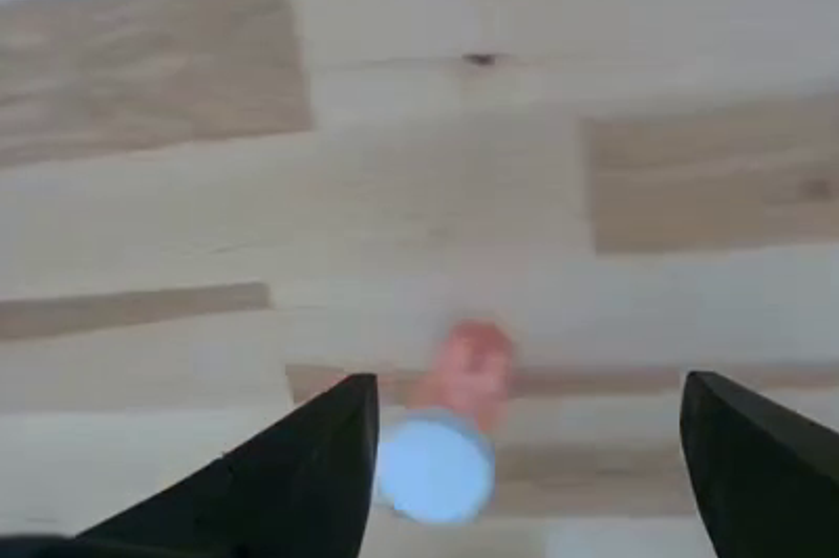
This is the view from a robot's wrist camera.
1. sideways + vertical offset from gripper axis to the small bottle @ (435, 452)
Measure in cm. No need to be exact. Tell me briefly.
Move 2 cm left and 3 cm down to align with the small bottle @ (435, 452).
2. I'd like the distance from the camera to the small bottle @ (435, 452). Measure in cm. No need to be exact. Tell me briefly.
Depth: 14 cm.
